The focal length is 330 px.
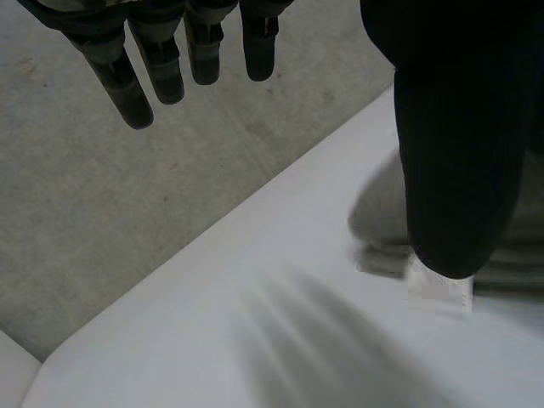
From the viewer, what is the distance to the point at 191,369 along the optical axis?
1.037 ft

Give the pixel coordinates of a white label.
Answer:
[438,291]

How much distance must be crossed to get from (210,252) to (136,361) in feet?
0.700

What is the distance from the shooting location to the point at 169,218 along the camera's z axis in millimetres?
661

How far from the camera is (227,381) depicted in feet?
0.901

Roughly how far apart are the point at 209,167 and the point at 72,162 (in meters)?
0.244

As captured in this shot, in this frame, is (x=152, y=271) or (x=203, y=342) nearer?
(x=203, y=342)

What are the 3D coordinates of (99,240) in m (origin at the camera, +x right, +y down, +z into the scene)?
(-0.323, 0.064, 0.620)

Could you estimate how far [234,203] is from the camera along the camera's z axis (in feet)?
2.305

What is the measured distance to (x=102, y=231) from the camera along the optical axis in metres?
0.620

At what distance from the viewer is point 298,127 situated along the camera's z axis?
0.734 m

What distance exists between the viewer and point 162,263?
0.666 meters

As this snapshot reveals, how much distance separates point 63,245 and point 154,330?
0.293 m

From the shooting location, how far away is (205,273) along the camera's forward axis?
0.501 m

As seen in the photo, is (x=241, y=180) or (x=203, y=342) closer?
(x=203, y=342)

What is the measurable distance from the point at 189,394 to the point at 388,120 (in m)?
0.532

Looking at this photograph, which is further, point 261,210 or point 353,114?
point 353,114

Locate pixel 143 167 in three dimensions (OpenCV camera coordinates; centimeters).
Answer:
(-24.6, -7.4, 63.1)
